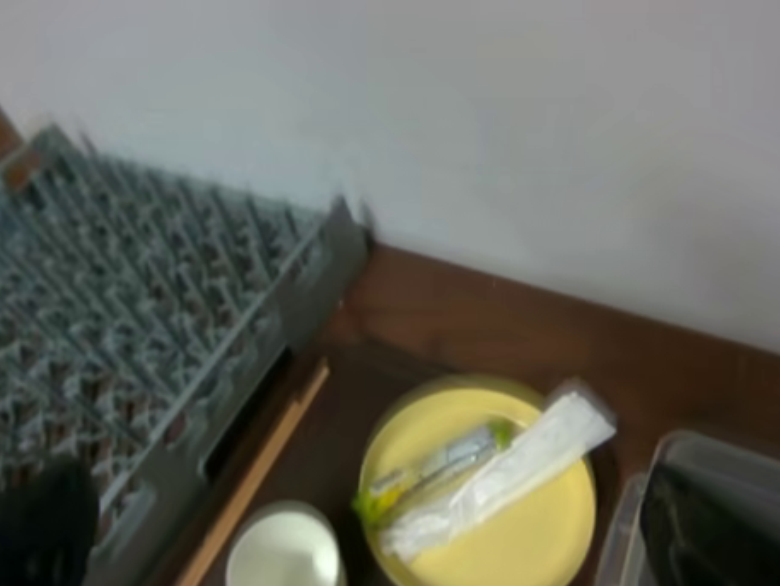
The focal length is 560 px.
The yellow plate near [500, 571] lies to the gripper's right.
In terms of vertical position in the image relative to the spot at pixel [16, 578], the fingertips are further up.
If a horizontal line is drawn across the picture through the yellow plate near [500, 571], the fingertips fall above it.
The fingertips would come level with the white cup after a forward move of 0.22 m.
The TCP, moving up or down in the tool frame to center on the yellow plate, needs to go 0.29 m down.
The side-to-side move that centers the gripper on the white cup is 0.06 m left.
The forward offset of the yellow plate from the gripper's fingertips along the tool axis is 0.23 m.
